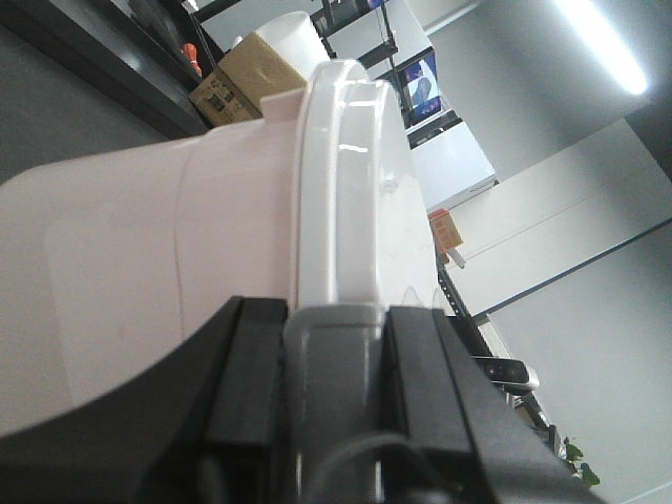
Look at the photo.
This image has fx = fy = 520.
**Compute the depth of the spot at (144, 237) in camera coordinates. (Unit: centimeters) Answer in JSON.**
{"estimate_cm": 14.6}

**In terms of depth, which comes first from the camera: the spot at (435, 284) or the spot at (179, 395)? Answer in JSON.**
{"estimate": "spot at (179, 395)"}

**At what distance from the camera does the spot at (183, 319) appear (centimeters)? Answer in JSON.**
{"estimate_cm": 14.2}

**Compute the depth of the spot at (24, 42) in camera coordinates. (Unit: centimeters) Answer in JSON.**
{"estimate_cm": 73.3}

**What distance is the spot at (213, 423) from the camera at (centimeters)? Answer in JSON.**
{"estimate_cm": 7.4}

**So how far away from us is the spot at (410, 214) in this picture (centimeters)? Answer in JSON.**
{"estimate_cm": 17.4}

